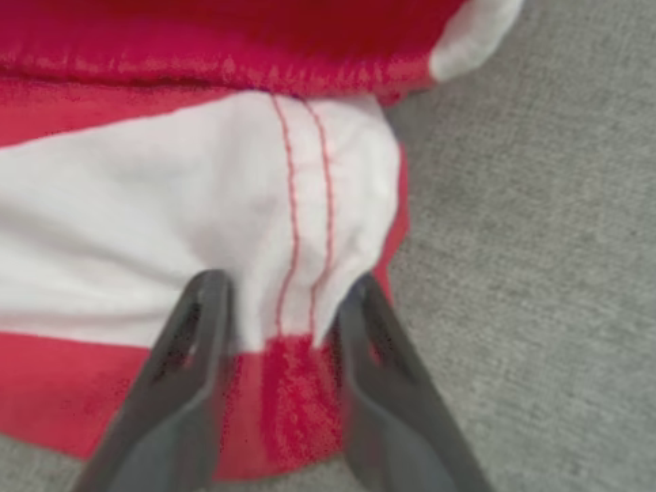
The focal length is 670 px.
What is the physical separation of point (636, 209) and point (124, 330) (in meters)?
0.088

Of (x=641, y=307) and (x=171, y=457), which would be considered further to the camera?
(x=641, y=307)

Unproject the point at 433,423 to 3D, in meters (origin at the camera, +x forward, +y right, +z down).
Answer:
(0.073, 0.011, 0.019)

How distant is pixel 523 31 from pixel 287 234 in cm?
7.9

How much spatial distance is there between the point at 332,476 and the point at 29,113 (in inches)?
2.83

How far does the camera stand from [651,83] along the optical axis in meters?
0.136

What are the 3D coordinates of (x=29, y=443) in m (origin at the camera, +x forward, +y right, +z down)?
(0.098, -0.045, 0.030)

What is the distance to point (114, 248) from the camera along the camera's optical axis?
3.91 inches

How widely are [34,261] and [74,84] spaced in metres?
0.029

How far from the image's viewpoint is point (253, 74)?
0.099m

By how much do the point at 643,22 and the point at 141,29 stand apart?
0.105 meters

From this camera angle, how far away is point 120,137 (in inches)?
3.91

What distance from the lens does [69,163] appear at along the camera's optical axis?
9.9cm

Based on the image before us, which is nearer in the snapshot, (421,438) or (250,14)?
(421,438)

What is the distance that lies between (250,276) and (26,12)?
5.3 centimetres

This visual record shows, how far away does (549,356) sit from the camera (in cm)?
10.7

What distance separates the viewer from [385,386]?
0.078m

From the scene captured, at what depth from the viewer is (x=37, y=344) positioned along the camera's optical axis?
0.101 meters

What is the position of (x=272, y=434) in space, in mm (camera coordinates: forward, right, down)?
(96, -8, 27)

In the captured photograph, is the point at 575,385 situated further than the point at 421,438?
Yes

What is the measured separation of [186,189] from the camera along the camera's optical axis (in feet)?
0.324
